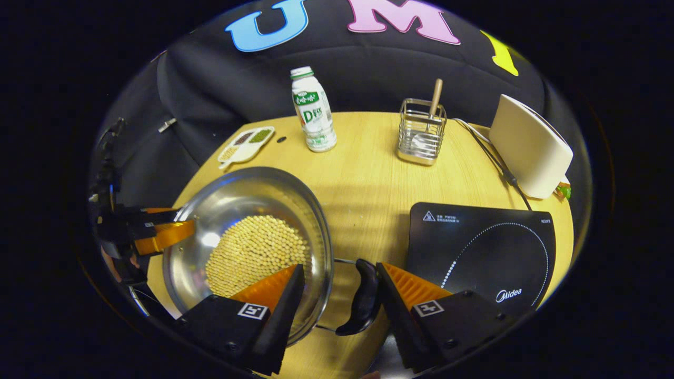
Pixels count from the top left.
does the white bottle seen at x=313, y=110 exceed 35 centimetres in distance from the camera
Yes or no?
No.
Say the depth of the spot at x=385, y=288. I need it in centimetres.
10.2 centimetres.
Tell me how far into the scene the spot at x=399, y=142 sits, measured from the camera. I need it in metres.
0.276 metres.
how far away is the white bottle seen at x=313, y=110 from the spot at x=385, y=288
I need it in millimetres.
302 millimetres.
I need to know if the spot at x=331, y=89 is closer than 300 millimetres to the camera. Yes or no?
No.
